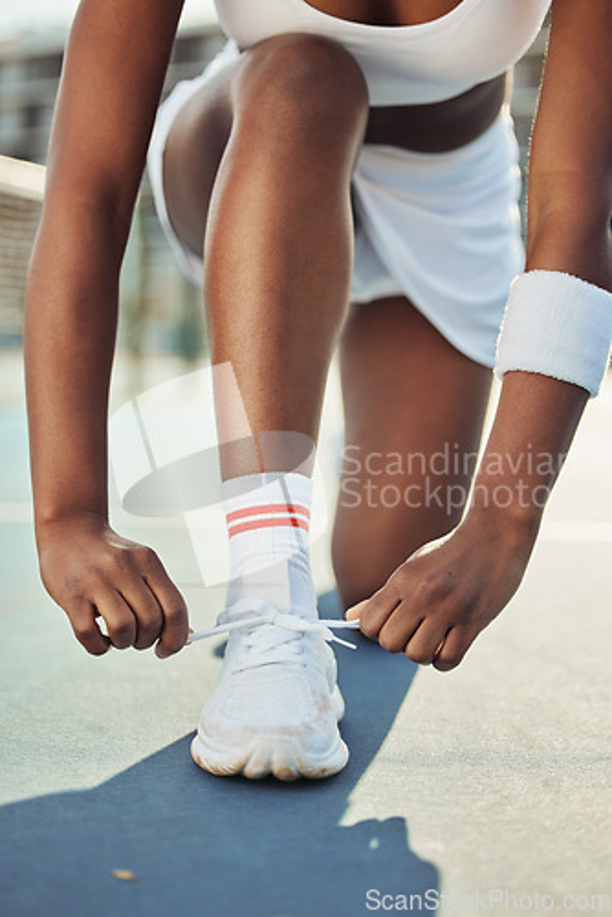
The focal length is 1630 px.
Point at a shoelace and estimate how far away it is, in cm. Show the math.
Pixel: (272, 631)
Opposite edges: (191, 633), (356, 628)
Apparent span = √((356 − 191)² + (633 − 628)²) = 165 px
Real span ≈ 11.3 cm
Depth = focal length × real span ÷ apparent span = 1630 × 11.3 ÷ 165 = 111.6 cm
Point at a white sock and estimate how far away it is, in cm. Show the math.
Pixel: (270, 541)
Opposite edges: (261, 475), (281, 609)
Apparent span = √((281 − 261)² + (609 − 475)²) = 135 px
Real span ≈ 9.5 cm
Depth = focal length × real span ÷ apparent span = 1630 × 9.5 ÷ 135 = 114.7 cm
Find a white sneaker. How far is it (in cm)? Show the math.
Pixel: (273, 697)
Opposite edges: (266, 774), (277, 611)
Apparent span = √((277 − 266)² + (774 − 611)²) = 163 px
Real span ≈ 10.9 cm
Depth = focal length × real span ÷ apparent span = 1630 × 10.9 ÷ 163 = 109.0 cm
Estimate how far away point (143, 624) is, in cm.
101.2
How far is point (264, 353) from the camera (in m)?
1.140
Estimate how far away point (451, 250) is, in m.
1.674
